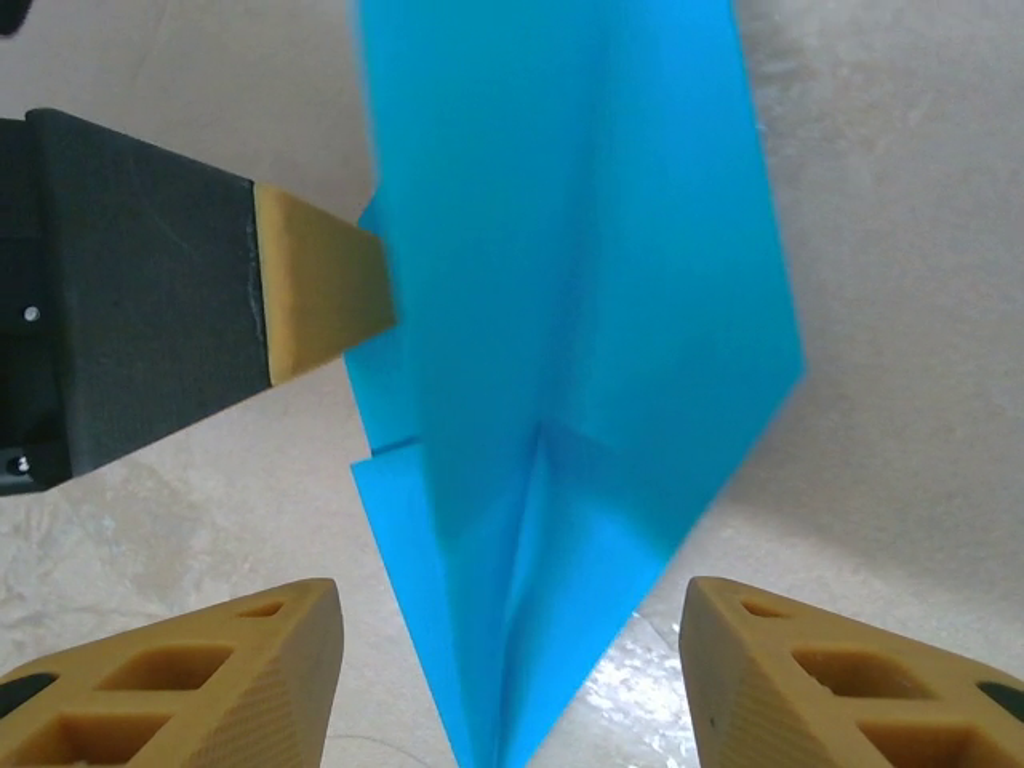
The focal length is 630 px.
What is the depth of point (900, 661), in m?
0.067
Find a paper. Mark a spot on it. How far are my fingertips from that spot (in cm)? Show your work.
Where the fingertips would meet: at (512, 607), depth ≈ 9.4 cm
Paper: at (588, 359), depth ≈ 13.9 cm
Ahead = object depth - fingertip depth = 13.9 - 9.4 = 4.5 cm
Right of the fingertips ≈ 1.7 cm
Down from the fingertips ≈ -3.9 cm
Straight-line distance = √(ahead² + right² + down²) = √(4.5² + 1.7² + (-3.9)²) = 6.2 cm
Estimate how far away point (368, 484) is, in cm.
16.6
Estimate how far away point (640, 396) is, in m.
0.136
